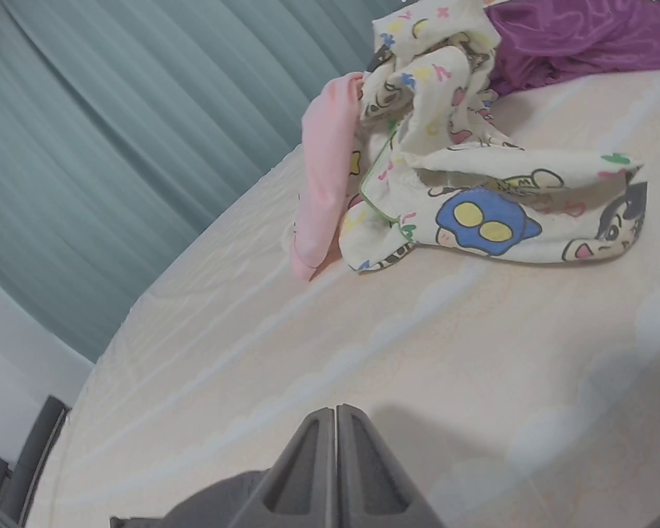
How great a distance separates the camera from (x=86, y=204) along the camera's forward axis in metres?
1.241

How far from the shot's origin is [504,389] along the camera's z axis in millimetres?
79

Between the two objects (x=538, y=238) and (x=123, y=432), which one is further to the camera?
(x=123, y=432)

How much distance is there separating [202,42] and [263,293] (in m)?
1.433

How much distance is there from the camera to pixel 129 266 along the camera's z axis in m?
1.481

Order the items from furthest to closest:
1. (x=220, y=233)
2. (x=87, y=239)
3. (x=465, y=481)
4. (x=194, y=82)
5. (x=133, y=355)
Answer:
(x=87, y=239) → (x=194, y=82) → (x=220, y=233) → (x=133, y=355) → (x=465, y=481)

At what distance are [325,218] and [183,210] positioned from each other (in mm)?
1478

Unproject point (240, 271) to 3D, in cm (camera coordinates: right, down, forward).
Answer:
(-12.1, 1.0, 35.4)

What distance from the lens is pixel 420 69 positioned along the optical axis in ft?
0.394

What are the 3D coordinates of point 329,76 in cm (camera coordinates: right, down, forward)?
(-0.3, -93.9, 119.0)

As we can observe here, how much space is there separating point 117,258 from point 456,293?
1.934 metres

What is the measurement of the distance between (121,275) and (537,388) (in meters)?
2.035

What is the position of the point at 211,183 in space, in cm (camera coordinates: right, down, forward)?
(-63.6, -43.6, 135.1)

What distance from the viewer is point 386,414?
0.100 m

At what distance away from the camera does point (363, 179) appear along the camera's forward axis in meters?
0.174

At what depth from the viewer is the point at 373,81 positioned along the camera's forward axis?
0.552 ft

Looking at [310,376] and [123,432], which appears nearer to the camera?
[310,376]

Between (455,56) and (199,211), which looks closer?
(455,56)

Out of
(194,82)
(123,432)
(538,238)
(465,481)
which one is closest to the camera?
(465,481)

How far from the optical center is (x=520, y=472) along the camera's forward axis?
0.057 m

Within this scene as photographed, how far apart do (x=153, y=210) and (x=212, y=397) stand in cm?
153.2

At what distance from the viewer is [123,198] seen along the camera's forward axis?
4.203 ft

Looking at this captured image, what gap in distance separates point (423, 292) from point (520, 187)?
6.8cm
